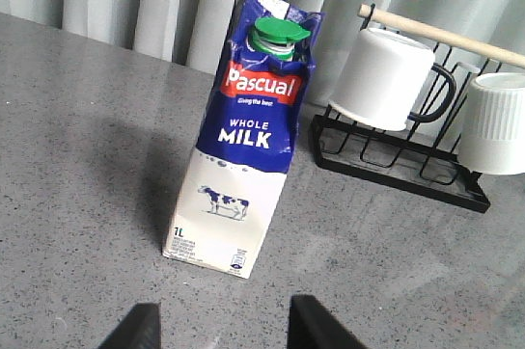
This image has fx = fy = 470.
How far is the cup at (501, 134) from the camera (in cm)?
51.6
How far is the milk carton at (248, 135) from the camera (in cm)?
31.0
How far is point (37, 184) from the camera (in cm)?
40.6
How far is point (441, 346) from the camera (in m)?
0.390
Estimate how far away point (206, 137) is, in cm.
31.1
